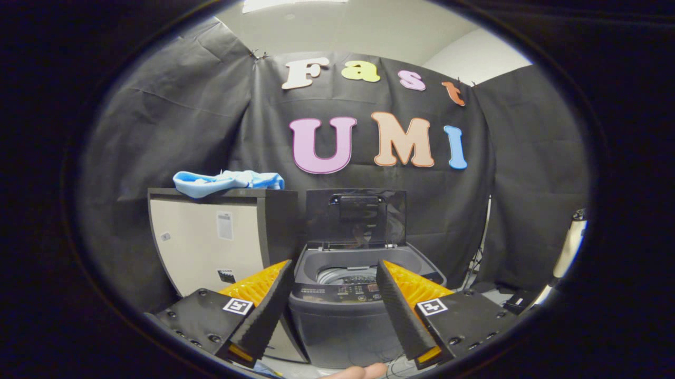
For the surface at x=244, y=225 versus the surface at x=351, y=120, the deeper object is the surface at x=351, y=120.
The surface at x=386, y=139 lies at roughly 723 mm from the camera.
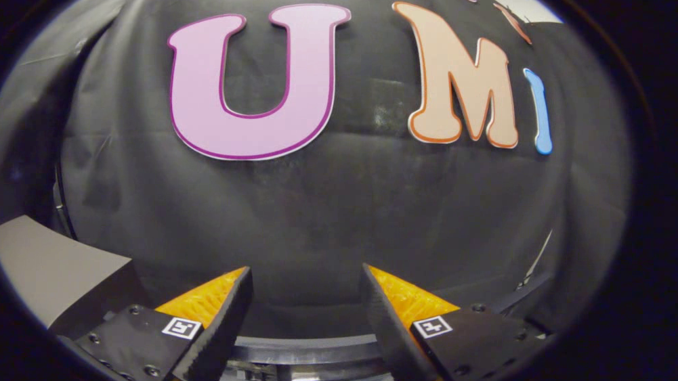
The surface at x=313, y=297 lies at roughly 379 mm from the camera.
